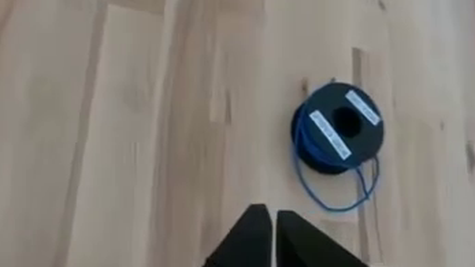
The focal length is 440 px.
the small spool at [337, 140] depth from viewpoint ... 336mm
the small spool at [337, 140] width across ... 73mm
